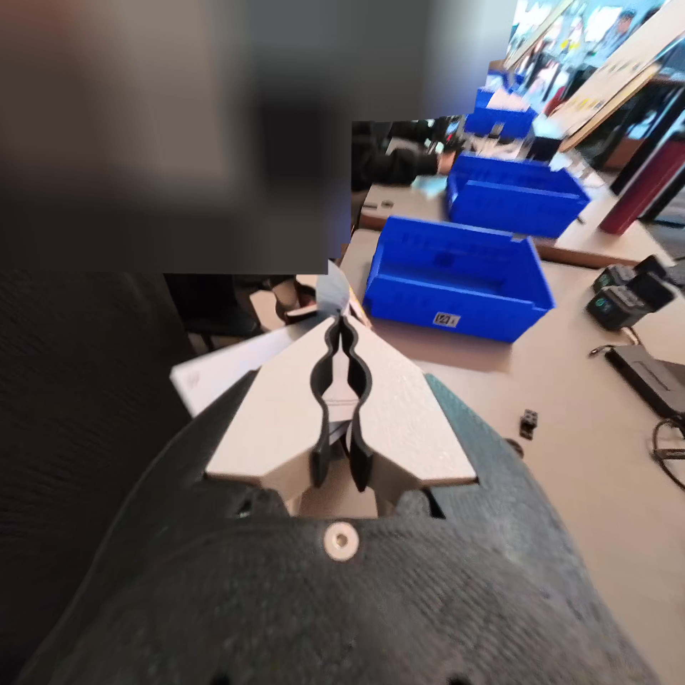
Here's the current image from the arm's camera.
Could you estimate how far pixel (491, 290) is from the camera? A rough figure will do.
Maybe 24 in.
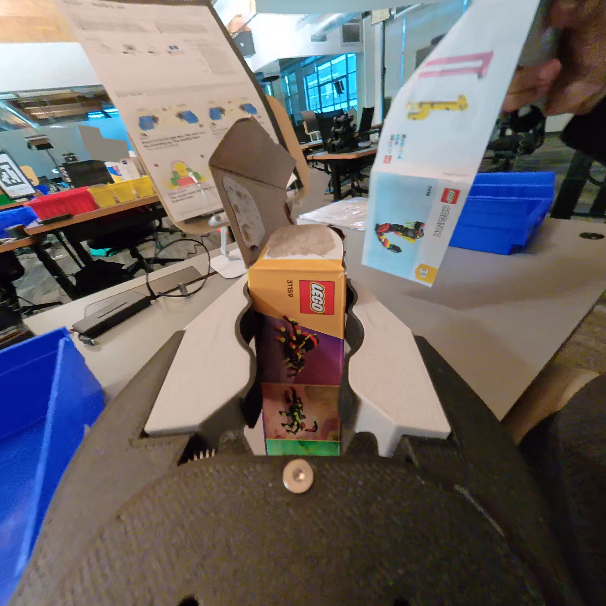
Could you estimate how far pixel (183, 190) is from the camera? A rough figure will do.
Maybe 19 in.
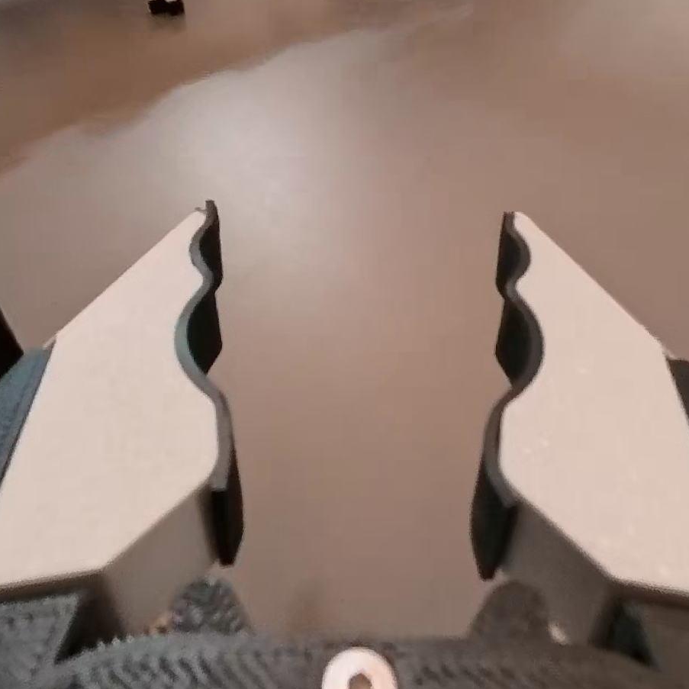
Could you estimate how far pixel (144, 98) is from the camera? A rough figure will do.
Maybe 11 in.
